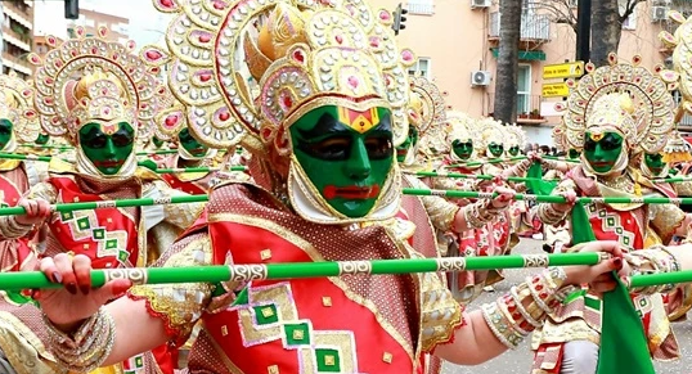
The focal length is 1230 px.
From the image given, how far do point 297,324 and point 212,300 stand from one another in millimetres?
222

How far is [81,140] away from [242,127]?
3009 mm

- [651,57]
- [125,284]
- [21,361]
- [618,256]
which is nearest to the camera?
[125,284]

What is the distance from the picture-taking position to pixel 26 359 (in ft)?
17.1

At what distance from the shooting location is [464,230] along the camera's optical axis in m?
6.47

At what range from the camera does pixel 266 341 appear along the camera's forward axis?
3040 millimetres

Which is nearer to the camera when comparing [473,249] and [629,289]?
[629,289]

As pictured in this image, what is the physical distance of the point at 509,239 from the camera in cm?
1002

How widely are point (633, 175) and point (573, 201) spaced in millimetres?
2336

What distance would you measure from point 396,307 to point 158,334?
62cm

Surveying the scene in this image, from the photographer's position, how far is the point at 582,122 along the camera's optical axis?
7.78 meters

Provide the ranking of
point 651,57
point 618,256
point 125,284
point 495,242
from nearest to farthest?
point 125,284 < point 618,256 < point 495,242 < point 651,57

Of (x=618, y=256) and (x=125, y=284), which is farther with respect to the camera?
(x=618, y=256)

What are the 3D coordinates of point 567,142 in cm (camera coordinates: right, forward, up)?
(146, 804, 30)

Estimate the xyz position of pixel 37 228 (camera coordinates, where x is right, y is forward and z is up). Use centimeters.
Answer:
(-144, 584, -20)

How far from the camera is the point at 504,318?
3347 millimetres

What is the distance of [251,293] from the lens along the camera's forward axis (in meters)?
3.08

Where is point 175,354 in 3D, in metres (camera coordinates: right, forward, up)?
(-0.65, 4.71, -0.64)

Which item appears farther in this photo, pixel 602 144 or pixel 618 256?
pixel 602 144

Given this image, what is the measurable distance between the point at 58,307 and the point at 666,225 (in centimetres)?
532

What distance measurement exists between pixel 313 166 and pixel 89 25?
13.0 feet

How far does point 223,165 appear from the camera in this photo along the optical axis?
5.11 metres

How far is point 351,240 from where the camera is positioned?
3.25m
